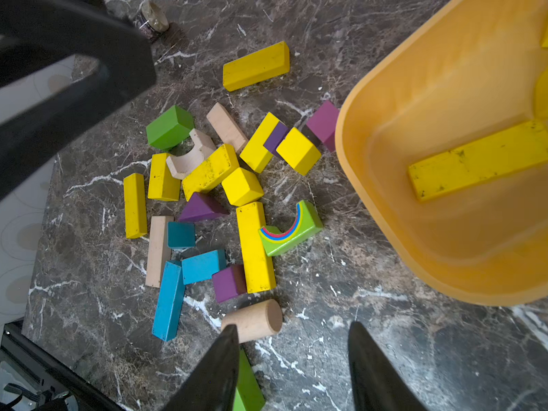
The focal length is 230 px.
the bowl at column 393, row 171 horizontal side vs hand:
Right
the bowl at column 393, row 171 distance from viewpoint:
21.5cm
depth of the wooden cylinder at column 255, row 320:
22.5cm
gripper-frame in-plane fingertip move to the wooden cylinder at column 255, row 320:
Left: 3.8cm / down: 10.8cm
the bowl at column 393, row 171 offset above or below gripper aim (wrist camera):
Up: 1.7cm
